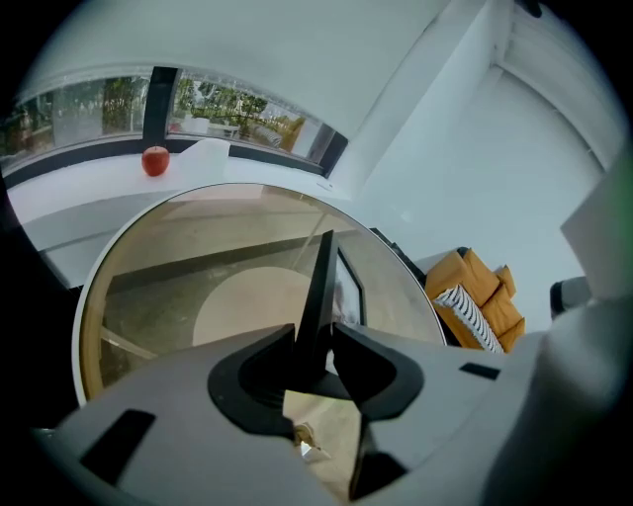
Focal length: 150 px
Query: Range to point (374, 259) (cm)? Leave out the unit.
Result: 43.7
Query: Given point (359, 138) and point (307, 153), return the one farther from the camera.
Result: point (307, 153)
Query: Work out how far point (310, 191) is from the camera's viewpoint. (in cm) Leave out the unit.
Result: 63.1
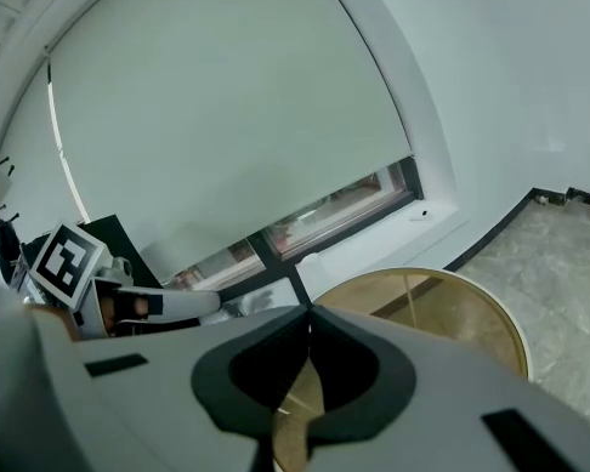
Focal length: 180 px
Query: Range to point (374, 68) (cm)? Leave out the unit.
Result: 60.1
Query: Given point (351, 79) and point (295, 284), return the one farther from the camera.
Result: point (351, 79)
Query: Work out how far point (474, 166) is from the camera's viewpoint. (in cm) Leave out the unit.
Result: 58.8
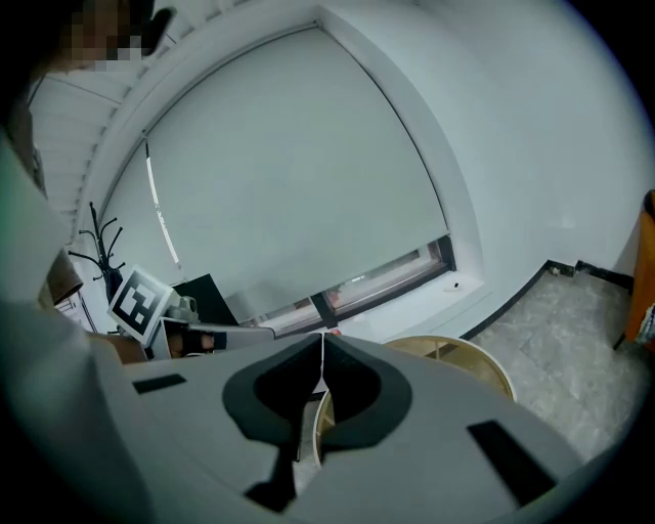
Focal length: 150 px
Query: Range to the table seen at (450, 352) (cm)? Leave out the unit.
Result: 44.2
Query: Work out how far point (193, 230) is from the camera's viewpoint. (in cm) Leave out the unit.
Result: 81.0
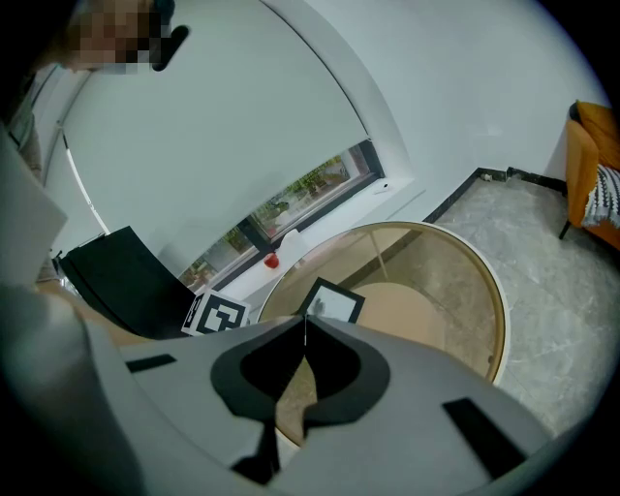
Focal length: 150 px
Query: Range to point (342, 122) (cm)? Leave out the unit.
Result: 64.3
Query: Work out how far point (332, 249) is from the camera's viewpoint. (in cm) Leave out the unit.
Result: 55.7
